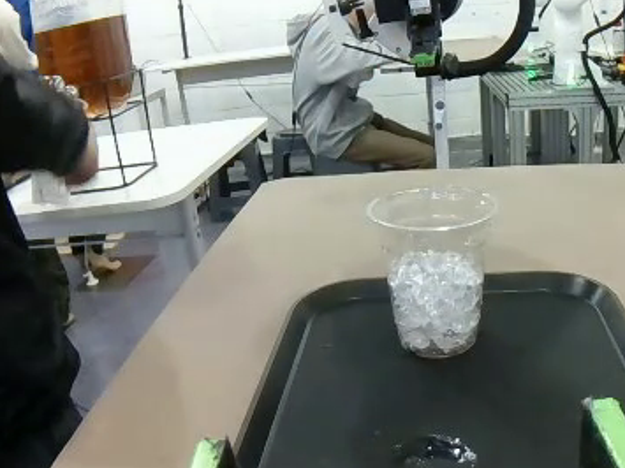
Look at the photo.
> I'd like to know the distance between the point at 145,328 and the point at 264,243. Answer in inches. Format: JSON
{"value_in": 75.4}
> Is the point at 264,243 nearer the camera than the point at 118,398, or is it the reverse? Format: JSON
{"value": "point at 118,398"}
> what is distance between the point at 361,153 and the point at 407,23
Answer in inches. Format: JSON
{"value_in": 72.5}
